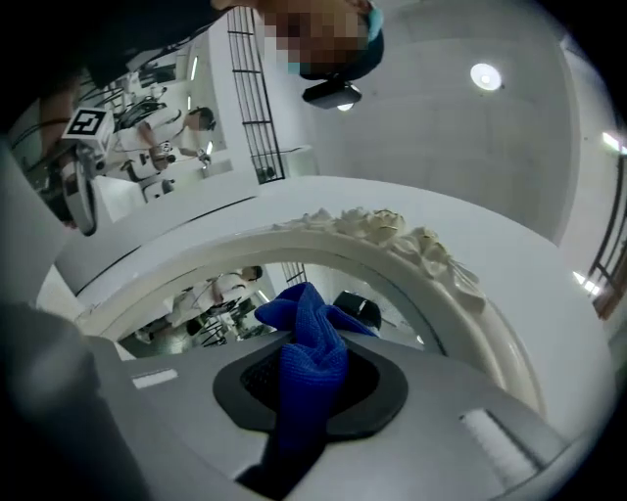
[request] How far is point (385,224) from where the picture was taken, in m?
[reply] 0.174 m
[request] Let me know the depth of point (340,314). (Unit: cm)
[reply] 10.0 cm
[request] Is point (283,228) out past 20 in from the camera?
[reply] nope
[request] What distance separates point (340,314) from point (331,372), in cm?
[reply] 4.4 cm
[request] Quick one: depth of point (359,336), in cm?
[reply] 8.5 cm
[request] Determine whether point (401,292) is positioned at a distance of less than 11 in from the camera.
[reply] yep
